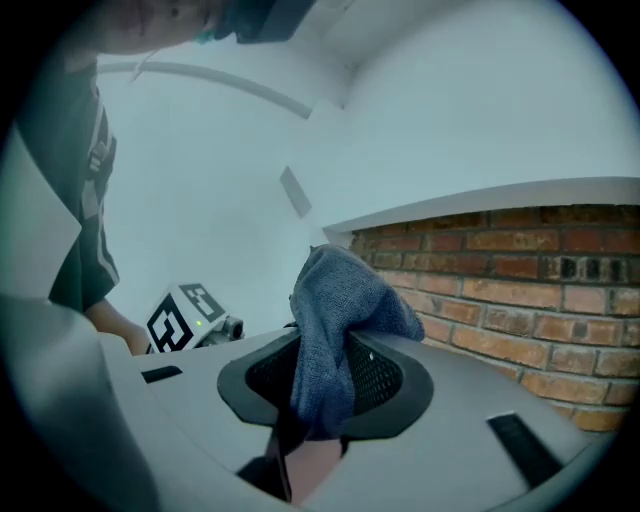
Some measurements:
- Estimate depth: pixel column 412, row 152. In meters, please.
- roughly 0.30 meters
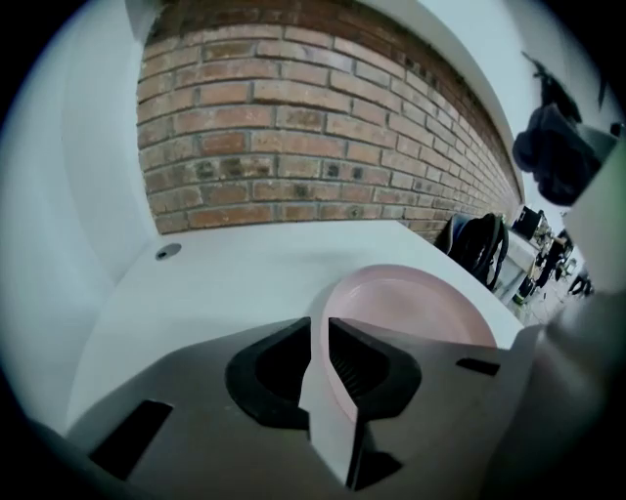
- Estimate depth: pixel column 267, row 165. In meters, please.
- roughly 0.32 meters
